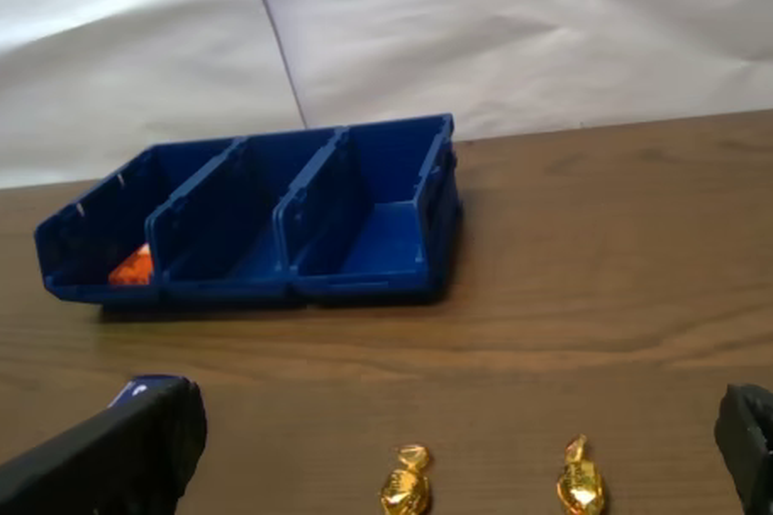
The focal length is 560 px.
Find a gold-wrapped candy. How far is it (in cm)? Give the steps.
Location: (580, 488)
Edges: (556, 486), (597, 472)
Size in pixels = √((597 − 556)² + (486 − 472)²) = 43 px
True size ≈ 2.0 cm
Distance from the camera = focal length × true size / size in pixels = 560 × 2.0 / 43 = 26.0 cm
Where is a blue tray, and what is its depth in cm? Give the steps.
Location: (305, 215)
Edges: (35, 246), (460, 203)
Size in pixels = √((460 − 35)² + (246 − 203)²) = 427 px
True size ≈ 31.8 cm
Distance from the camera = focal length × true size / size in pixels = 560 × 31.8 / 427 = 41.7 cm
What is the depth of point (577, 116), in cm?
58.6
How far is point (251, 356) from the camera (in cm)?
36.9
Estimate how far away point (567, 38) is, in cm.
54.4
